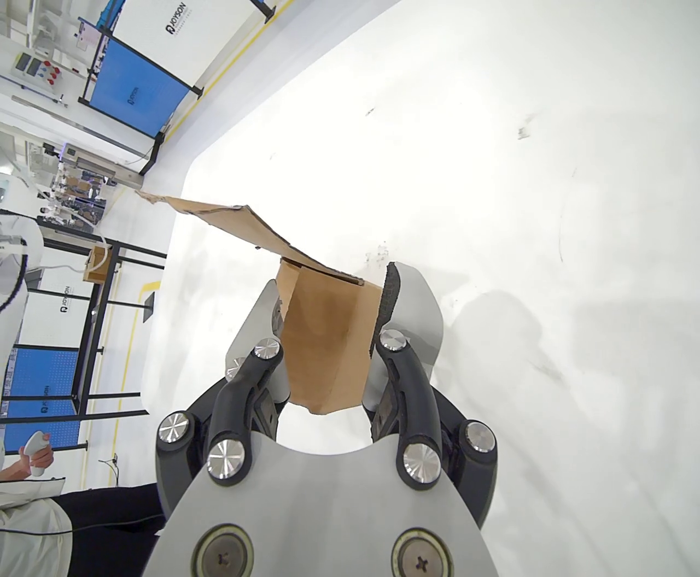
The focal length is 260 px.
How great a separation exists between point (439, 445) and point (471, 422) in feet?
0.05

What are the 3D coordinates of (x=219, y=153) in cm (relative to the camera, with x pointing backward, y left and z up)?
(-53.7, 25.8, 26.3)

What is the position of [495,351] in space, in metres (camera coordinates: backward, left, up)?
(-0.172, -0.102, -0.048)

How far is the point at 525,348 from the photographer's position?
16.1cm

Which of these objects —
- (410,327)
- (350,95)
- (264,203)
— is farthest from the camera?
(264,203)

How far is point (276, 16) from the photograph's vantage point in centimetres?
214.2

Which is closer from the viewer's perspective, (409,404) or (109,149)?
(409,404)

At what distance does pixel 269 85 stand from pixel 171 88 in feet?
6.12

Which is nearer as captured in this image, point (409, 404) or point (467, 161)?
point (409, 404)

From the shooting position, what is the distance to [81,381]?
3.636ft

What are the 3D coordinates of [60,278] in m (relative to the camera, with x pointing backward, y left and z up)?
(-2.970, 3.397, 0.014)

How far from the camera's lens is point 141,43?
2323mm

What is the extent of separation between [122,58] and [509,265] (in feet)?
12.90

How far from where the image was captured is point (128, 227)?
3.49 m

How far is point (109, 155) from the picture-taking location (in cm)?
327.9

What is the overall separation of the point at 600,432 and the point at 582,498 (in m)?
0.04

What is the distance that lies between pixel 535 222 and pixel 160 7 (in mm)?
3548

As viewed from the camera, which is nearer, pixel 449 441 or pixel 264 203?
pixel 449 441

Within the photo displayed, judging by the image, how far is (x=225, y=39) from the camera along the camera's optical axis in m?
2.47

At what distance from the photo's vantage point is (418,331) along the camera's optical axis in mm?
92

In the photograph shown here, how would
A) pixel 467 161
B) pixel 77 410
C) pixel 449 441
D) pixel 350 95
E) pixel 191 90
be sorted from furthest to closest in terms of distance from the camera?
pixel 191 90, pixel 77 410, pixel 350 95, pixel 467 161, pixel 449 441

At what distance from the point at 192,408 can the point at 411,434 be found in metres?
0.06

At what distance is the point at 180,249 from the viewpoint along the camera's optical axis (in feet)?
1.85
